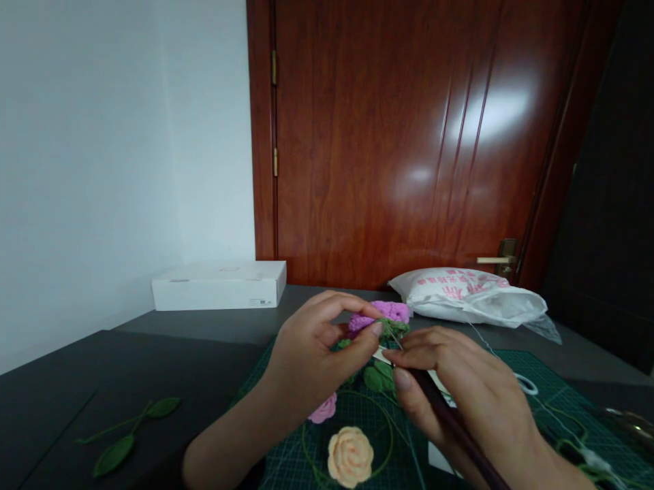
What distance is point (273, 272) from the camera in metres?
0.739

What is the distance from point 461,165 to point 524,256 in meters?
0.485

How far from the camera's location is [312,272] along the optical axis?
0.917 meters

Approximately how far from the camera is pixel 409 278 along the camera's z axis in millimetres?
657

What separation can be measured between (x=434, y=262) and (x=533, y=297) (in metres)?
0.334

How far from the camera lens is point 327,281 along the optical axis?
3.007 ft

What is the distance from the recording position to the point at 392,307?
204 millimetres

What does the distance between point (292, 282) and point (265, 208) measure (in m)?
0.424

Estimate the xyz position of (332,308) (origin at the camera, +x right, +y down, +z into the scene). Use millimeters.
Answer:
(5, 72, 185)

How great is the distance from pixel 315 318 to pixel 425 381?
93 mm

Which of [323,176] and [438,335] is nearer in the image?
[438,335]

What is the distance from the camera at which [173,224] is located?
0.927 metres

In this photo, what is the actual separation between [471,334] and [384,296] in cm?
36.3

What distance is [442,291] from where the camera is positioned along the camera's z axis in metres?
0.541

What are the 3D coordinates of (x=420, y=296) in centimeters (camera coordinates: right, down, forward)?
(23.2, 17.1, 52.6)

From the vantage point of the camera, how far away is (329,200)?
0.818 meters

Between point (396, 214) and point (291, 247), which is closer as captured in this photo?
point (396, 214)

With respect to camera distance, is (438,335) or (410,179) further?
(410,179)

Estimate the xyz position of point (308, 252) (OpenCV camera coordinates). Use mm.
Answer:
(-75, 39, 892)

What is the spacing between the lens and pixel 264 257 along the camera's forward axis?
3.064 feet

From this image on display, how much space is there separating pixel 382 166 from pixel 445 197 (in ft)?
0.877
